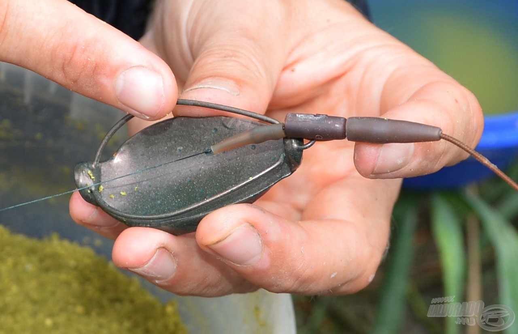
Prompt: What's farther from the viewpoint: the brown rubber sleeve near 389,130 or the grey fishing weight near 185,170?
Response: the grey fishing weight

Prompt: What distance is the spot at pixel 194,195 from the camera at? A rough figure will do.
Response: 21 cm

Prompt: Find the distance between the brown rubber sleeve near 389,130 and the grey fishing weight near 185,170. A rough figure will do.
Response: 6 cm

